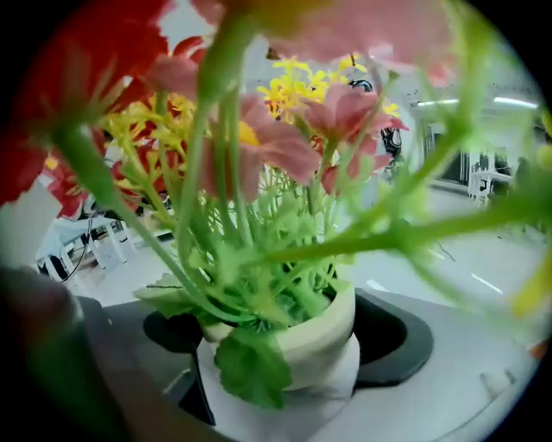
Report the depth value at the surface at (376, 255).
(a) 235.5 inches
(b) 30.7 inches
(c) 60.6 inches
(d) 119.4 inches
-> (b) 30.7 inches
